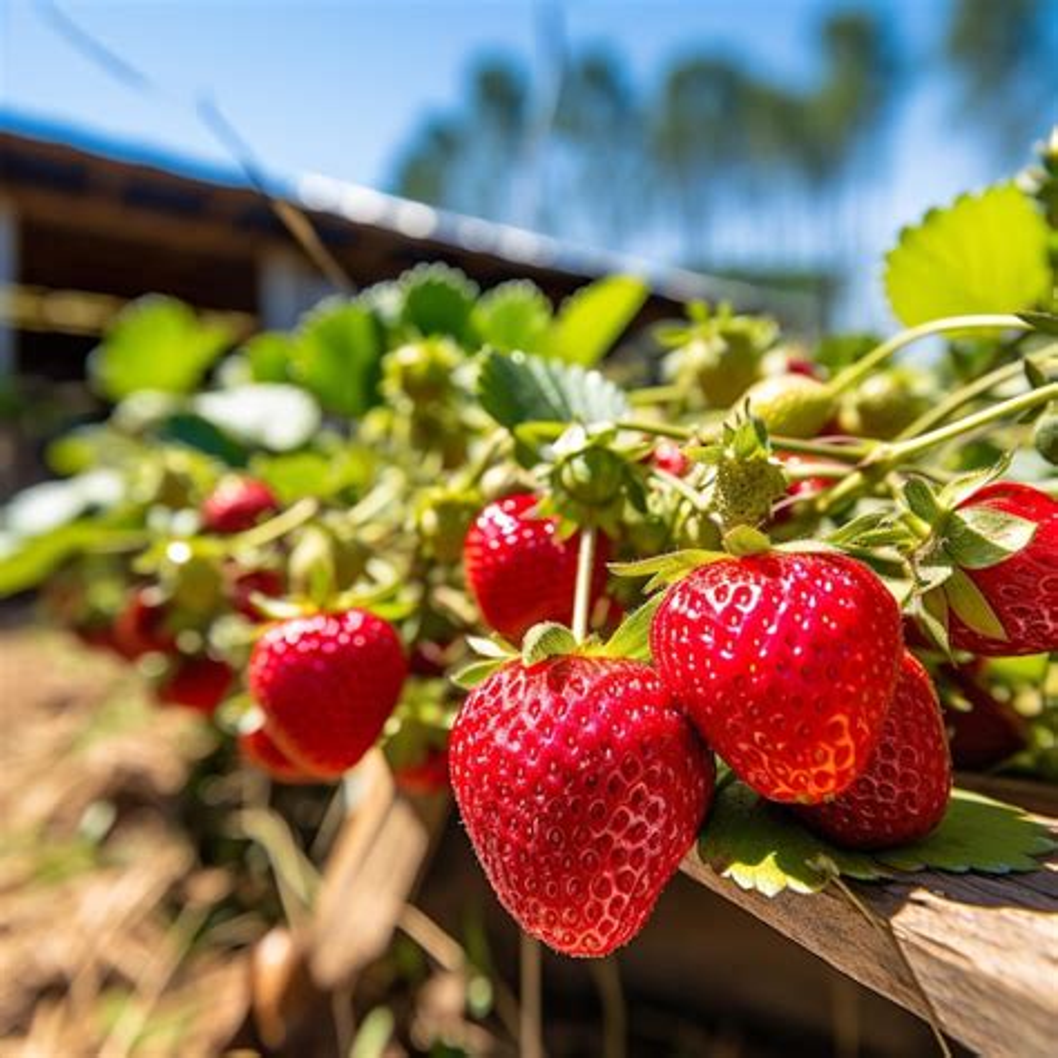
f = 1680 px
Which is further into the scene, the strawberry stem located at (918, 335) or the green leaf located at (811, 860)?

the strawberry stem

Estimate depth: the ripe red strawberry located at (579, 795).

8.9 in

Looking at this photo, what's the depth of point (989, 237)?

12.7 in

